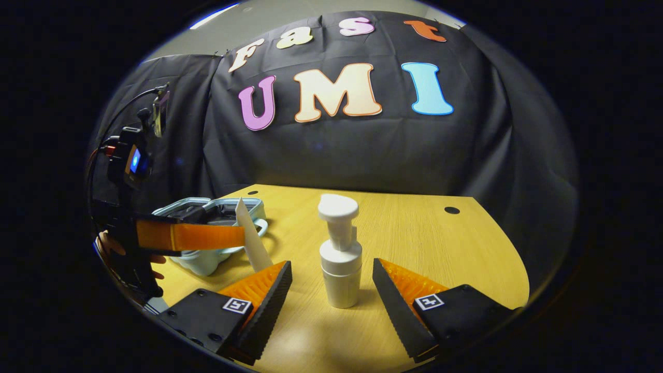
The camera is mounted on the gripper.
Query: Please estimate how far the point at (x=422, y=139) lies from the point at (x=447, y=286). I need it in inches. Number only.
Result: 23
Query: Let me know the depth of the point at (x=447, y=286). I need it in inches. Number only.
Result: 8
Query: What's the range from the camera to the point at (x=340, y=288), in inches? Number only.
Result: 7
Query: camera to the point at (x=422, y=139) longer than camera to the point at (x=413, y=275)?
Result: Yes
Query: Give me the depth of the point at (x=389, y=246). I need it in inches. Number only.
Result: 14
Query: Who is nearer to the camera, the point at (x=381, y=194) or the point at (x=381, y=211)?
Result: point at (x=381, y=211)
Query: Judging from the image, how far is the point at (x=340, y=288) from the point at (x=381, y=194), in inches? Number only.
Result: 22
